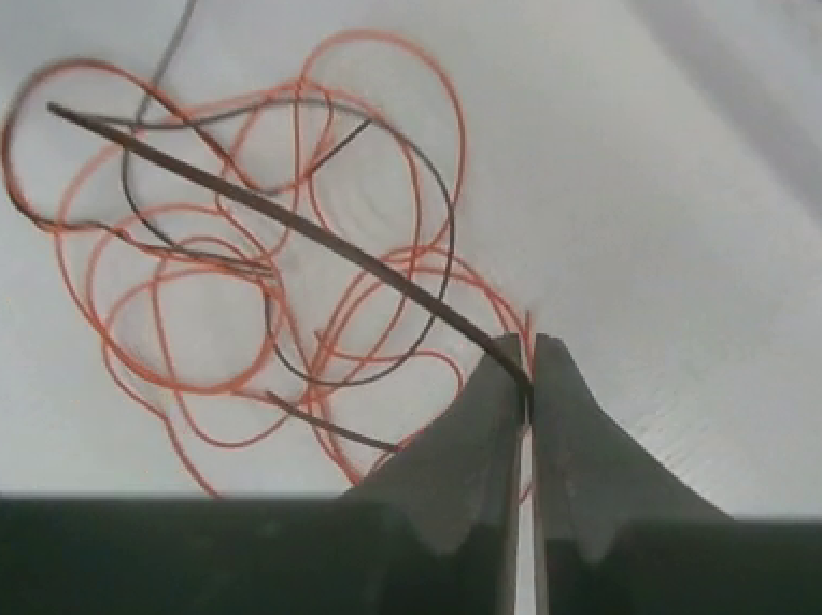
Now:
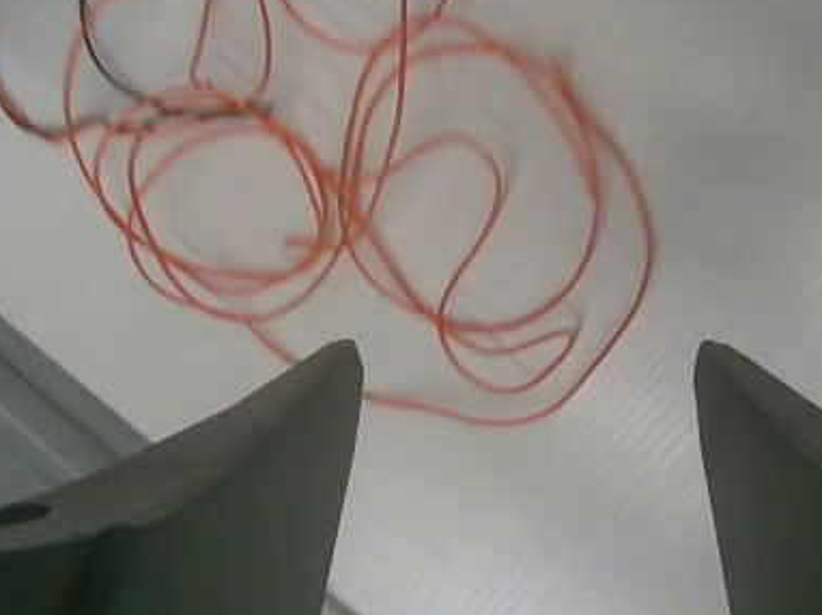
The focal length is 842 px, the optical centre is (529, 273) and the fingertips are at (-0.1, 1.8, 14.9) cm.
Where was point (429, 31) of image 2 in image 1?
[426, 255]
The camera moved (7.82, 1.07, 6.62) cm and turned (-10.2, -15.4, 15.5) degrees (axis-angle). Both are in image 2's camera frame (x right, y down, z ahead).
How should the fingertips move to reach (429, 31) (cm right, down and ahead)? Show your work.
Same point in image 1: (426, 255)
Lens distortion: small
Without the rotation = (426, 255) rotated by (10.2, 15.4, -15.5) degrees = (630, 102)
Shift in x = 630 − 429 = 201 px
Pixels from centre = 630 − 529 = 101 px
Depth = (focal length × move right − pixels from centre × move ahead) / shift = (842 × 7.82 − 101 × 6.62) / 201 = (6584.44 − 668.62) / 201 = 5915.82 / 201 = 29.4 cm
Right of the camera = (x − centre x) × depth / focal length = (429 − 529) × 29.4 / 842 = -3.5 cm
Down from the camera = (y − centre y) × depth / focal length = (31 − 273) × 29.4 / 842 = -8.4 cm
From the fingertips = (right, down, depth) − fingertips = (-3.5, -8.4, 29.4) − (-0.1, 1.8, 14.9) = (-3.4, -10.2, 14.5) cm
Between the fingers? no
